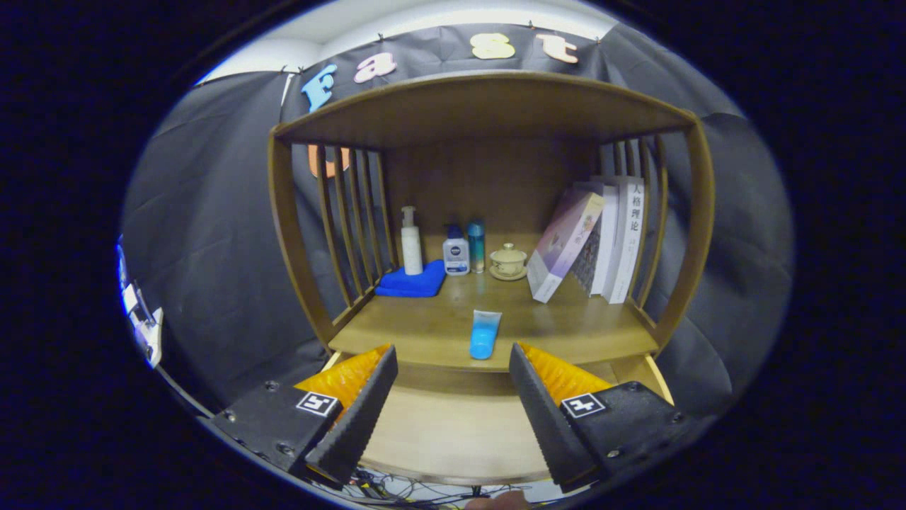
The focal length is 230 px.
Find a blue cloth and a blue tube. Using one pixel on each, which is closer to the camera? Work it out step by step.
Blue cloth: pixel (420, 285), depth ≈ 47.2 cm
Blue tube: pixel (485, 323), depth ≈ 32.7 cm
Depths: 32.7 < 47.2
Closer to the camera: blue tube
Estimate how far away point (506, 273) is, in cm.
49.5
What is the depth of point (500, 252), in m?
0.515
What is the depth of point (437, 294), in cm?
47.3
